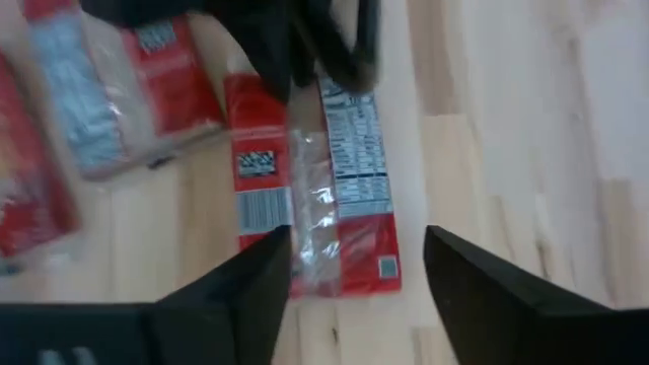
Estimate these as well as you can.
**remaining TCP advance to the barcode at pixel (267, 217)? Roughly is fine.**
7 centimetres.

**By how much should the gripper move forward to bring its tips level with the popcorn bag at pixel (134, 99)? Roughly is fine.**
12 centimetres ahead.

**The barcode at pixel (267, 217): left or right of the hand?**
That's left.

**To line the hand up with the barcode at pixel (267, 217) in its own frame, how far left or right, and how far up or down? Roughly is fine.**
You'd move 4 centimetres left and 3 centimetres down.

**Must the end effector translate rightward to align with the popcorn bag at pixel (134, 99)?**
no

